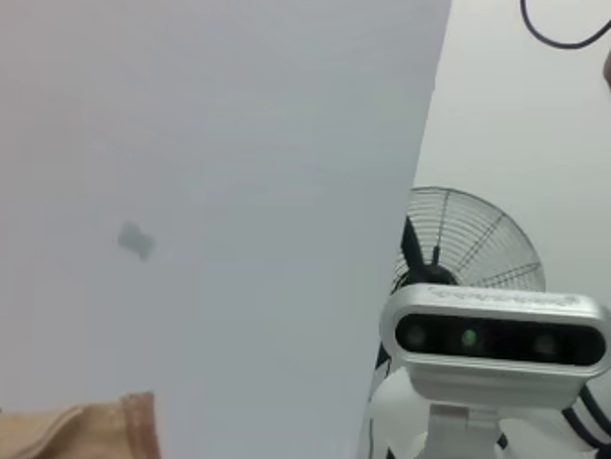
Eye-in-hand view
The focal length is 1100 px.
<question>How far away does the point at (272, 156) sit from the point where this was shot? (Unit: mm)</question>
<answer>approximately 859 millimetres</answer>
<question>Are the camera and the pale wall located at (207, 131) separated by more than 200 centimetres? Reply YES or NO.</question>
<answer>NO</answer>
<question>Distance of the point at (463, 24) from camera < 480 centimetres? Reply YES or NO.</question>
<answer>YES</answer>
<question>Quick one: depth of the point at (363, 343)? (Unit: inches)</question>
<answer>approximately 33.3 inches</answer>
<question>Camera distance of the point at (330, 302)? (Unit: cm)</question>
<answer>approximately 84.9 centimetres</answer>
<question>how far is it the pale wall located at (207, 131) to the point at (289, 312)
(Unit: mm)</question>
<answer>approximately 155 millimetres</answer>
